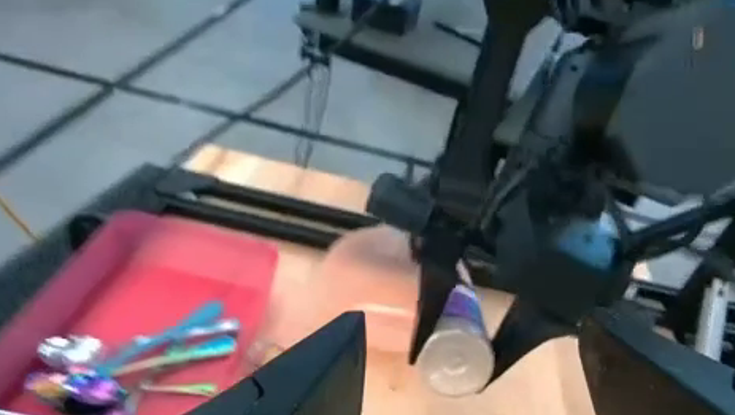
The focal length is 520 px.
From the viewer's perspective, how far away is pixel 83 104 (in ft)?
8.308

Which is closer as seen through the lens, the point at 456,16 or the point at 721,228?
the point at 721,228

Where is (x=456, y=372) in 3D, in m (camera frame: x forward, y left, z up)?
(0.310, -0.055, -0.102)

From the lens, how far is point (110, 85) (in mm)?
2708

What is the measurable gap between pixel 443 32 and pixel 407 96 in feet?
7.110

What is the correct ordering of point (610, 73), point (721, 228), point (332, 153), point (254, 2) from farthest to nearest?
point (254, 2) → point (332, 153) → point (721, 228) → point (610, 73)

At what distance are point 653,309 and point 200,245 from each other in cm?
61.7

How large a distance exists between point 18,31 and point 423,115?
2.223 meters

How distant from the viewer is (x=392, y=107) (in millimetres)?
3063

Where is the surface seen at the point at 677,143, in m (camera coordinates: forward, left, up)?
(0.194, -0.123, 0.026)

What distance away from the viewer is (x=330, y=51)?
1.035m

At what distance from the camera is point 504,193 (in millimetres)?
284

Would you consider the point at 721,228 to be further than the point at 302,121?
No

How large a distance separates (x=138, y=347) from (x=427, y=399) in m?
0.298

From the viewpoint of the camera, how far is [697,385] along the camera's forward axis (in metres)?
0.064

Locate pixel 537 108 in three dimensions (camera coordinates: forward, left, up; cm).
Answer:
(28.9, -9.7, 5.6)

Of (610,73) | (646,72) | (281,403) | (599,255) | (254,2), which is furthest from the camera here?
(254,2)

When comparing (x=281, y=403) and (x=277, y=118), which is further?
(x=277, y=118)

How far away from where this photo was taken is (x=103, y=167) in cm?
218.1

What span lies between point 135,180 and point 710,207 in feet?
3.637

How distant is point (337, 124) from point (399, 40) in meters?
1.812

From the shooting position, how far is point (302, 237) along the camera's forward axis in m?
0.705

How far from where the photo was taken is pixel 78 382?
47.6 centimetres
